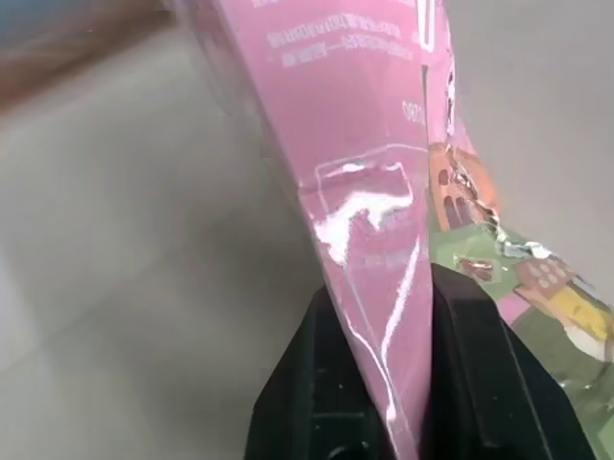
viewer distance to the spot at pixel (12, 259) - 0.155 meters
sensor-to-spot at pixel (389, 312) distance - 0.062 meters
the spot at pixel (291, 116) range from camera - 0.067 meters
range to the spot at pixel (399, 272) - 0.065 meters
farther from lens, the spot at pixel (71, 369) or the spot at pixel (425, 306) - The spot at pixel (71, 369)
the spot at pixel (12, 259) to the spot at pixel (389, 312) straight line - 0.133 meters
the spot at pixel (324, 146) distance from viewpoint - 0.067 meters
